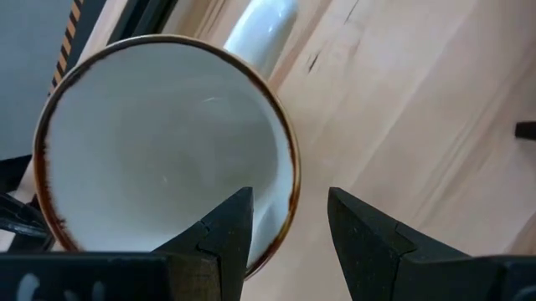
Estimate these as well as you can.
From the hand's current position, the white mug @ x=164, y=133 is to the left.
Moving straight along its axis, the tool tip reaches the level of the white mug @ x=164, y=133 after 0.6 in.
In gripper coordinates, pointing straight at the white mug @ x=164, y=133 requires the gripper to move up.
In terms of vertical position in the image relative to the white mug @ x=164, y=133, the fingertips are further down.
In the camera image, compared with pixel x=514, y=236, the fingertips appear higher.
